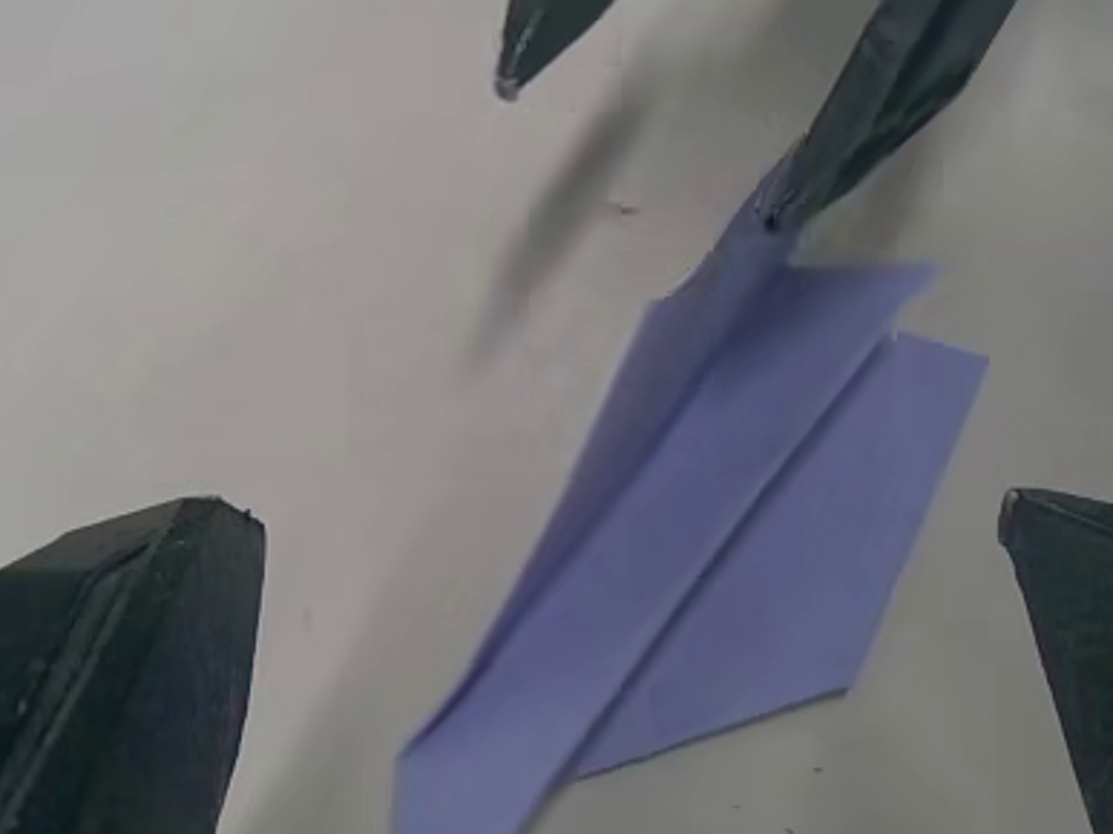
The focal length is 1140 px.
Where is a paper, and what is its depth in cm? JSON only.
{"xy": [706, 585], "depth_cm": 18.2}
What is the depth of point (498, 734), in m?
0.168
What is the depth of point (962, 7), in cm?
16.6
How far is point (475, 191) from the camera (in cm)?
24.5
